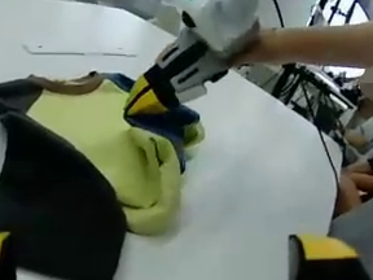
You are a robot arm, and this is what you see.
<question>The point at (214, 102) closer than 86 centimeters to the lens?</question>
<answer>yes</answer>
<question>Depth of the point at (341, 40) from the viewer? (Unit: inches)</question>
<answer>about 10.7 inches</answer>
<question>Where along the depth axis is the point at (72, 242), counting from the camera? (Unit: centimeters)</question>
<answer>about 18.7 centimeters</answer>
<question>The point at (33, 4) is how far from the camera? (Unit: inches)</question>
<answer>about 29.7 inches</answer>
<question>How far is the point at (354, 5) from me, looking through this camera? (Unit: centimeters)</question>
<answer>about 150.1 centimeters</answer>
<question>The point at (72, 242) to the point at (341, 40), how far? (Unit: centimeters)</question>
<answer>about 34.5 centimeters</answer>
